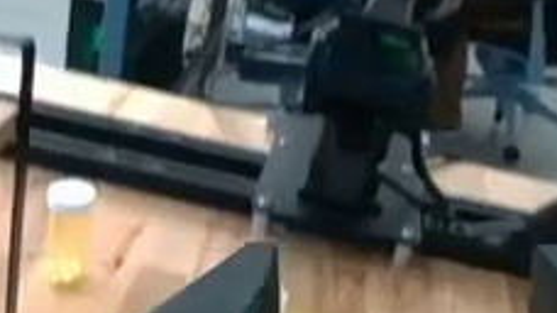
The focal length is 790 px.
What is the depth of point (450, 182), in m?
0.70
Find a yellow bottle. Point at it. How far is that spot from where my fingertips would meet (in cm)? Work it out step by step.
Where the fingertips would meet: pixel (420, 284), depth ≈ 11.0 cm
Yellow bottle: pixel (74, 191), depth ≈ 46.4 cm
Forward = object depth - fingertip depth = 46.4 - 11.0 = 35.4 cm
Right of the fingertips ≈ -17.0 cm
Down from the fingertips ≈ 0.8 cm
Total distance = √(forward² + right² + down²) = √(35.4² + (-17.0)² + 0.8²) = 39.3 cm
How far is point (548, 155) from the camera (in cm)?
275.5
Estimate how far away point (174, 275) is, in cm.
50.4
